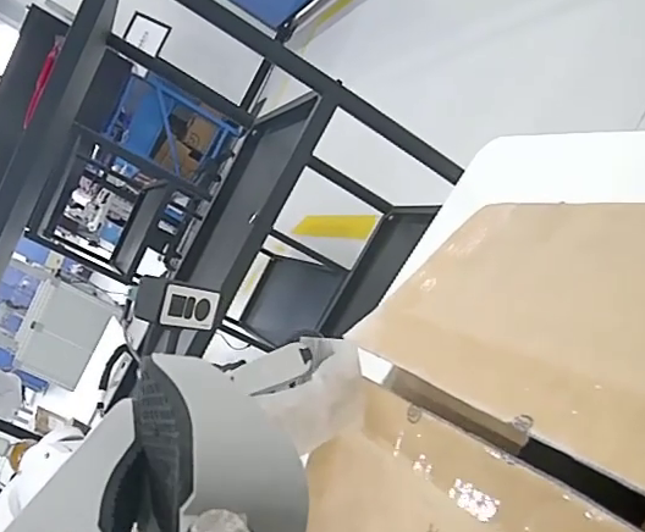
**the spot at pixel column 191, row 492 vs the spot at pixel column 259, row 215, which is further away
Options: the spot at pixel column 191, row 492 | the spot at pixel column 259, row 215**
the spot at pixel column 259, row 215

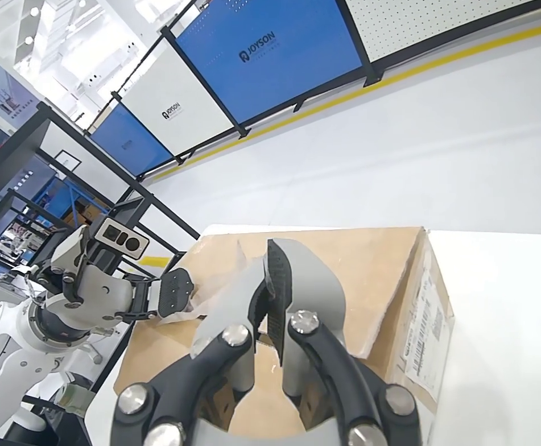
**the spot at pixel column 492, row 67 vs the spot at pixel column 525, row 272, which is further away
Options: the spot at pixel column 492, row 67 | the spot at pixel column 525, row 272**
the spot at pixel column 492, row 67

